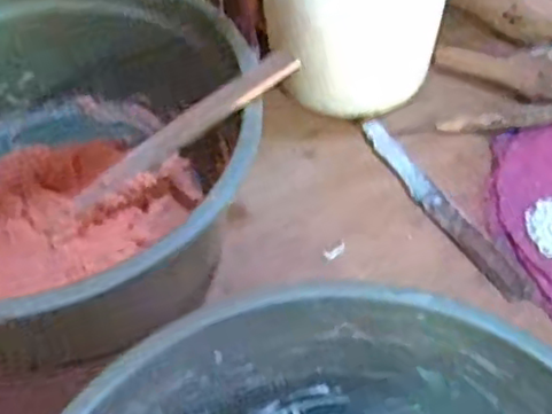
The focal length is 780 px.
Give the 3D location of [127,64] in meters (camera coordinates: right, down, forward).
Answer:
(-0.166, -0.161, 0.873)

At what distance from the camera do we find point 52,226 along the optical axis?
2.321ft

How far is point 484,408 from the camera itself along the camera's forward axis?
59.5 cm

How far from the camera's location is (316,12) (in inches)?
30.63

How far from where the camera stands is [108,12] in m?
0.834

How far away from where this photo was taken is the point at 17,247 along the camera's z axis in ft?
2.350

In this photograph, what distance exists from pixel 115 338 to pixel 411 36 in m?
0.442

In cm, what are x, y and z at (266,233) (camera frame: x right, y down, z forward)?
(-0.9, 2.6, 81.3)

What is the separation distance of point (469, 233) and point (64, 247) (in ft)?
1.301

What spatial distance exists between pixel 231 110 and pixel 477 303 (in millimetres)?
301

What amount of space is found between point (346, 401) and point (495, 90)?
0.431 m

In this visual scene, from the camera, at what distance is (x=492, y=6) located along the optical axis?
3.173ft

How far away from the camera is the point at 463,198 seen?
2.694 feet

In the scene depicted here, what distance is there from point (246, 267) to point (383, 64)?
27.1 centimetres

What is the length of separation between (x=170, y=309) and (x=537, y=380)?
352mm

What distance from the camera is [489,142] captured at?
0.871 m

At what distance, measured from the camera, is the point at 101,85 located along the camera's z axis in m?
0.894

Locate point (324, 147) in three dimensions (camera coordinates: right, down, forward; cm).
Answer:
(5.5, -6.9, 88.7)
